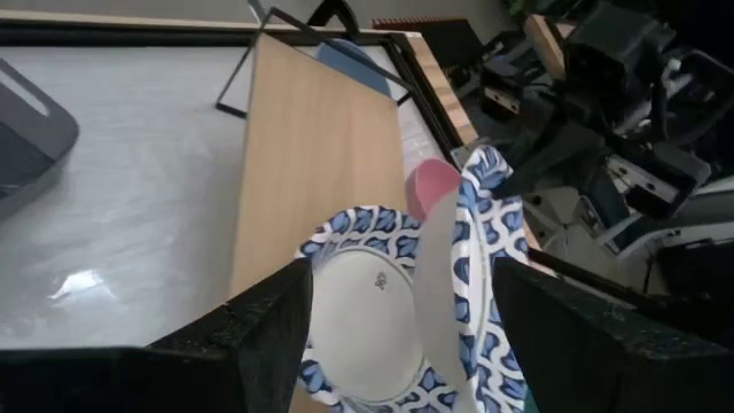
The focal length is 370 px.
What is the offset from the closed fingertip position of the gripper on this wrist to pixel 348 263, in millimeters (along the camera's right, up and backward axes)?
(-28, -25, -198)

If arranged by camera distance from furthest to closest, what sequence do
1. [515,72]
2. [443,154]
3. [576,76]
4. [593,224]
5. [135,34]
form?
[593,224] > [443,154] > [135,34] > [515,72] > [576,76]

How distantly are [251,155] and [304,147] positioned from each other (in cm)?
6.2

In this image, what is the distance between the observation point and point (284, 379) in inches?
3.21

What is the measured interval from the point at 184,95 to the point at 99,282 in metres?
0.253

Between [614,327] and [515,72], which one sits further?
[515,72]

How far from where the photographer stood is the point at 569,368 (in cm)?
7.3

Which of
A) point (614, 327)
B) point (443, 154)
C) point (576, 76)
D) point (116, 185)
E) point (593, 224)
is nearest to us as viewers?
point (614, 327)

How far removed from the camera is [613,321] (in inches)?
2.62

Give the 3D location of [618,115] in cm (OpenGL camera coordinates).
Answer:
(18.2, 6.9, -26.9)

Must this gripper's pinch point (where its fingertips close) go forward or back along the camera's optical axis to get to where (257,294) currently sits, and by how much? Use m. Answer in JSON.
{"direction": "back", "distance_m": 0.030}

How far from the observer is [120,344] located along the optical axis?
1.141ft

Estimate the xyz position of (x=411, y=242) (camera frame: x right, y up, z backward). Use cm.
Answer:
(3.7, -2.9, -33.5)

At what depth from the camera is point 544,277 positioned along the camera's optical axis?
89 mm

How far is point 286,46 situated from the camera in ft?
1.377

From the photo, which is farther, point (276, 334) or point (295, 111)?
point (295, 111)

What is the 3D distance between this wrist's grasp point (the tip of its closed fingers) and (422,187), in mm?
588

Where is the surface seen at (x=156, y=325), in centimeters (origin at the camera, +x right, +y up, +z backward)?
(-21.6, -11.6, -37.2)

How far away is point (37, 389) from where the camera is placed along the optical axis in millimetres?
36

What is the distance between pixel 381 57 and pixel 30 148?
2.106 feet

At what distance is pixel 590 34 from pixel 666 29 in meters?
0.044

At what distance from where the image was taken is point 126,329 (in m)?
0.355

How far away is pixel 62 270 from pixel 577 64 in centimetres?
47.0

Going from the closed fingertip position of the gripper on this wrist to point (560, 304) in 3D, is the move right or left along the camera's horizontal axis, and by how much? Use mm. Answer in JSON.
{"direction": "right", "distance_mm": 29}

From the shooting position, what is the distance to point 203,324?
66mm

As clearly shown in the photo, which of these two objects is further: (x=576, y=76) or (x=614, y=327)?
(x=576, y=76)

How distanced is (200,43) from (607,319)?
0.589 meters
